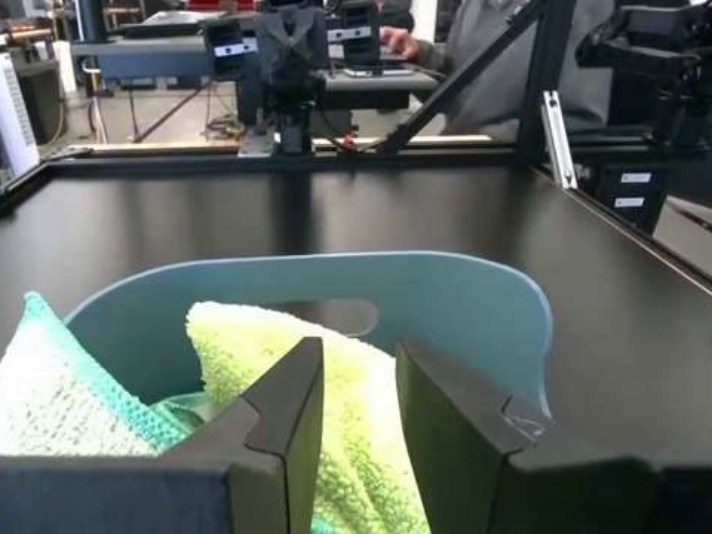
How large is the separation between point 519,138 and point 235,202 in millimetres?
446

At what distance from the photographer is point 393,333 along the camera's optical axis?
0.23 m

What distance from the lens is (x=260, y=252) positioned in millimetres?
473

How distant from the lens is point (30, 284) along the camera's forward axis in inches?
15.71

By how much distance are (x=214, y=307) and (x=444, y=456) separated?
9.5cm

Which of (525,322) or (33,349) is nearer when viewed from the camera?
(33,349)

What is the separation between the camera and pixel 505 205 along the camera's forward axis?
23.76 inches

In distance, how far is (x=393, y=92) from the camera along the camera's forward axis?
1117mm

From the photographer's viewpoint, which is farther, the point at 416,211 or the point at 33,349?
the point at 416,211

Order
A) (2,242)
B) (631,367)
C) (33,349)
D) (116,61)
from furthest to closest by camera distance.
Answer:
(116,61)
(2,242)
(631,367)
(33,349)

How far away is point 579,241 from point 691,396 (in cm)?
23.7

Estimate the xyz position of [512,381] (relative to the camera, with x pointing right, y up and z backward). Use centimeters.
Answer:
(6.6, -4.9, -20.9)

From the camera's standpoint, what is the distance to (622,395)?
310mm

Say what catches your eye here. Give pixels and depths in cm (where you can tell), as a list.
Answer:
- yellow towel [358,373]: 16.7 cm
- mint towel [63,392]: 10.9 cm
- yellow-green towel [270,349]

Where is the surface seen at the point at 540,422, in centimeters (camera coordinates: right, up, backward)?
(2.5, -2.2, -6.8)

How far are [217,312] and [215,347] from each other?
1.3cm

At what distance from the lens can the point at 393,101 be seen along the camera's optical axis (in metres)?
1.13

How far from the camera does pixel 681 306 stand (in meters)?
0.41
